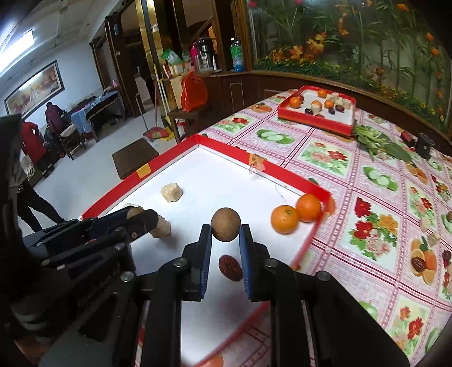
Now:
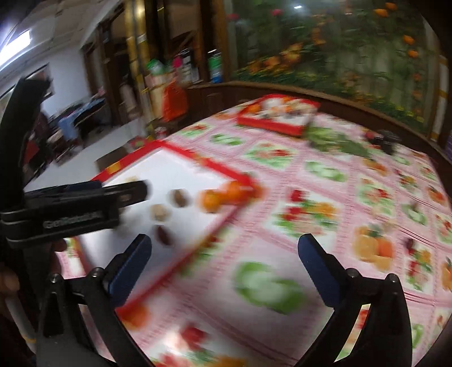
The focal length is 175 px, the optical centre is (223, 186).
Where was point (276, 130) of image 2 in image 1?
[324, 128]
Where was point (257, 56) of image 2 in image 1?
[278, 45]
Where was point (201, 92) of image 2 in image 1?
[222, 81]
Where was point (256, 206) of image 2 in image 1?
[329, 222]
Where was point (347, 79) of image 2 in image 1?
[372, 72]
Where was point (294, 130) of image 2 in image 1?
[343, 128]
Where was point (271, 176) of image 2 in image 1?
[334, 184]
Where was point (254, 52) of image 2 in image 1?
[273, 41]
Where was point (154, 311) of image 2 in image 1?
[227, 358]
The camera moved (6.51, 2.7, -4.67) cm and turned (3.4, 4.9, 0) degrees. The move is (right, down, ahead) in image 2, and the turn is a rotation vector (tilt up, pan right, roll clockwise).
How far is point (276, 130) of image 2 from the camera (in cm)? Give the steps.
In image 1: (324, 128)
Lens distortion: too large to triangulate
Depth ≈ 39.5 cm
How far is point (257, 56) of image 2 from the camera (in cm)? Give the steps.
In image 1: (278, 45)
Lens distortion: too large to triangulate
Depth ≈ 103.3 cm
